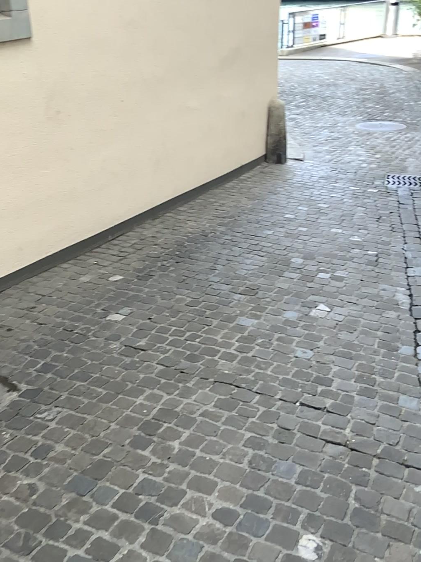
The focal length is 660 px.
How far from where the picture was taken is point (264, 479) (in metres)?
2.40

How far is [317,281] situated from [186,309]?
95cm

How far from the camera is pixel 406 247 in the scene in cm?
489

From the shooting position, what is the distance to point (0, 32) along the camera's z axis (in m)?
3.61

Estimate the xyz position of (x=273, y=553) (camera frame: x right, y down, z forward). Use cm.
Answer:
(19, 85, 207)

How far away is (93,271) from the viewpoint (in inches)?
170

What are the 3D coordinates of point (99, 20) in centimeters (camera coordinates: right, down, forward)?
(-75, -177, 443)

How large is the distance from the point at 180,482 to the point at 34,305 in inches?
70.1

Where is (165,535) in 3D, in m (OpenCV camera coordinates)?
(-0.15, 0.82, 2.13)

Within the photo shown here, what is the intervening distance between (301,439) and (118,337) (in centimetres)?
122

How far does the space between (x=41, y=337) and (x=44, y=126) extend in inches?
56.9

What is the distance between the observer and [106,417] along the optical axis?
276 centimetres

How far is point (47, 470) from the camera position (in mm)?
2419

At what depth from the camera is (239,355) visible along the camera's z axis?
10.8 ft

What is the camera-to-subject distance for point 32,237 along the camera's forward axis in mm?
4197

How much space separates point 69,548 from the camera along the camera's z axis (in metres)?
2.06
